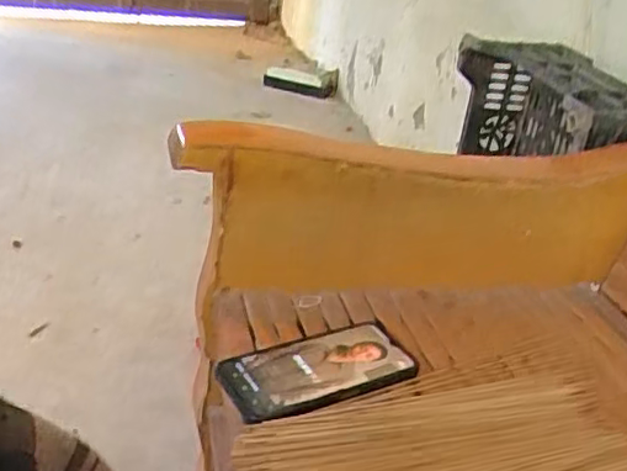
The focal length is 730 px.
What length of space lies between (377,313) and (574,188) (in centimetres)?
25.3

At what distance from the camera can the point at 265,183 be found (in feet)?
2.236

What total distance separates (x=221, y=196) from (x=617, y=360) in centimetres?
41.1

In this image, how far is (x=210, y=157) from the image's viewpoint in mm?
666

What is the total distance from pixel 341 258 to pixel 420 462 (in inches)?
10.31

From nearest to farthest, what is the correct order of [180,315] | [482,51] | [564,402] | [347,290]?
[564,402]
[347,290]
[482,51]
[180,315]

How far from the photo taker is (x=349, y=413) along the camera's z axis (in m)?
0.581

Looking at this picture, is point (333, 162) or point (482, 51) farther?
point (482, 51)

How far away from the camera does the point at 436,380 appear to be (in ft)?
2.089

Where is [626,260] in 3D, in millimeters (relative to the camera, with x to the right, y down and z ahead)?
(340, 27, 788)

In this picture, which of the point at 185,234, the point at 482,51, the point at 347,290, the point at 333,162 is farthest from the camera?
the point at 185,234

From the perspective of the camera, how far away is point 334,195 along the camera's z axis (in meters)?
0.705

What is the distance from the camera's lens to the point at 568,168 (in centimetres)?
77.8

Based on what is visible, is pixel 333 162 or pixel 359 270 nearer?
pixel 333 162

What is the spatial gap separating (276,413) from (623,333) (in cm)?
39.4

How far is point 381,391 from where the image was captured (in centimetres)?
61.1

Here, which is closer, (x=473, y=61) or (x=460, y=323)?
(x=460, y=323)

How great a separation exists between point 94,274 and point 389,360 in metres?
0.883

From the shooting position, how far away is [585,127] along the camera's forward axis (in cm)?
81.0

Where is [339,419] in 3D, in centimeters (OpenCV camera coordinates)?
(2.0, 14.4, 57.3)

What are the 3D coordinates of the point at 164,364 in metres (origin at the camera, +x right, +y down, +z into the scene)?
(-0.238, 0.206, 1.172)

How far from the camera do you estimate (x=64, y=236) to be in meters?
1.525

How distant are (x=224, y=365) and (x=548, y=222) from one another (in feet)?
1.282
